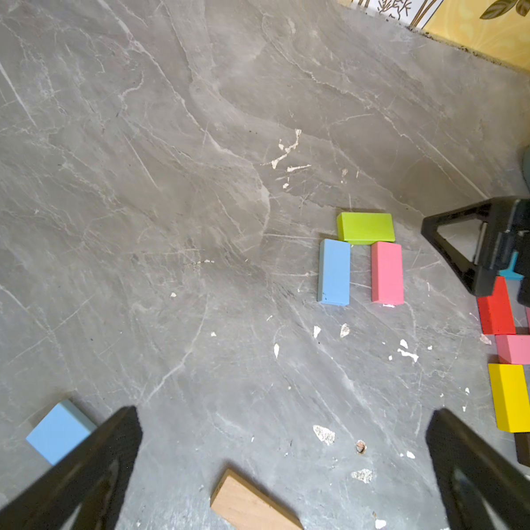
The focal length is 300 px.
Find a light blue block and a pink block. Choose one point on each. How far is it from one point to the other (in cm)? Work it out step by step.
Light blue block: at (333, 278), depth ≈ 29.3 cm
Pink block: at (386, 252), depth ≈ 31.4 cm
Offset in the image plane ≈ 6.5 cm
Depth offset = 31.4 - 29.3 = 2.1 cm
Straight-line distance = √(offset in the image plane² + depth offset²) = √(6.5² + 2.1²) = 6.8 cm
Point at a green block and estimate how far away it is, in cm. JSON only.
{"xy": [362, 229], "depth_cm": 31.6}
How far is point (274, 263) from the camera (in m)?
0.301
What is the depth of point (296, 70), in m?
0.373
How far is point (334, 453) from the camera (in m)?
0.267
